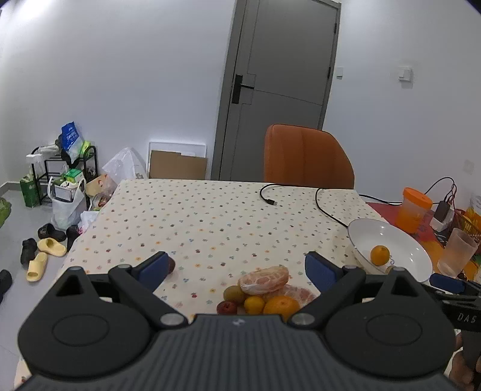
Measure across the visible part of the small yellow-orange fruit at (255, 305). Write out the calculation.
Physical span: about 2.4 cm
Edge pixels: (243, 305), (265, 305)
Span in pixels = 265 - 243 = 22 px
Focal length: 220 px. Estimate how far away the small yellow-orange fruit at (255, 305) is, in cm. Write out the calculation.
Depth = focal length * physical span / span in pixels = 220 * 2.4 / 22 = 24.0 cm
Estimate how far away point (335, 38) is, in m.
1.417
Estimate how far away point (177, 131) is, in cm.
164.0
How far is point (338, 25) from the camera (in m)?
1.347
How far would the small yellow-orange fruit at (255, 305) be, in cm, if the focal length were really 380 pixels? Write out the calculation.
Depth = focal length * physical span / span in pixels = 380 * 2.4 / 22 = 41.5 cm
